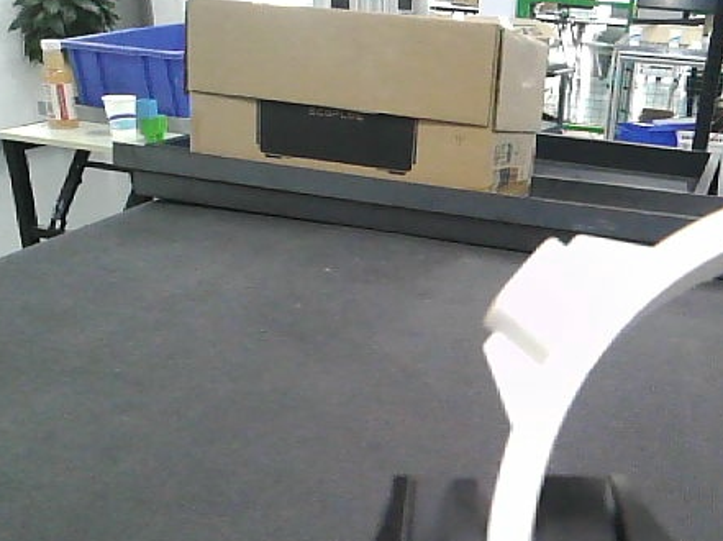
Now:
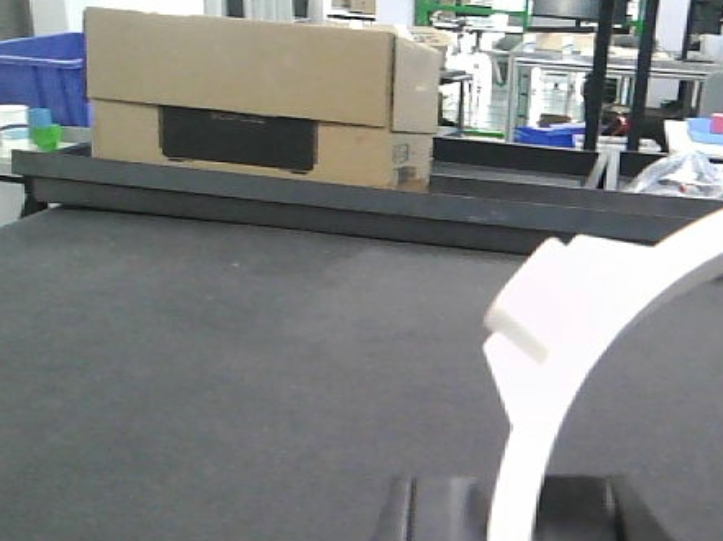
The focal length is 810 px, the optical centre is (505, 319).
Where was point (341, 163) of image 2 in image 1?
[441, 163]
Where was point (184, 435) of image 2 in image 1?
[263, 463]
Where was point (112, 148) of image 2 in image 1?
[210, 142]
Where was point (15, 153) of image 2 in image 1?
[116, 145]
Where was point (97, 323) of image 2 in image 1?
[184, 329]
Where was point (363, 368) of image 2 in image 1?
[456, 392]
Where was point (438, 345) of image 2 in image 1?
hidden
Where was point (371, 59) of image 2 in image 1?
[476, 54]
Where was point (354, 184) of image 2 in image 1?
[453, 186]
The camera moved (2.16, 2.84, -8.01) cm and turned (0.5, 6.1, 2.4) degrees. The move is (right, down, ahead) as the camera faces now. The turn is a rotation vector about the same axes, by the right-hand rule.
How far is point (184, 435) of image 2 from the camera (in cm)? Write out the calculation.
In image 1: (263, 463)
Lens distortion: small
Corrected for the turn = (263, 463) rotated by (-0.5, -6.1, -2.4) degrees = (172, 488)
Disparity in y = 488 - 435 = 53 px
Pixels from centre = 488 - 319 = 169 px
Depth = (focal length × move down - pixels from centre × move ahead) / disparity = (810 × 2.84 - 169 × (-8.01)) / 53 = (2300.4 - (-1353.69)) / 53 = 3654.09 / 53 = 68.9 cm
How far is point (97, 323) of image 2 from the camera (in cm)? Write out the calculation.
In image 1: (184, 329)
Lens distortion: small
Corrected for the turn = (184, 329) rotated by (-0.5, -6.1, -2.4) degrees = (80, 353)
Disparity in y = 353 - 323 = 30 px
Pixels from centre = 353 - 319 = 34 px
Depth = (focal length × move down - pixels from centre × move ahead) / disparity = (810 × 2.84 - 34 × (-8.01)) / 30 = (2300.4 - (-272.34)) / 30 = 2572.74 / 30 = 85.8 cm
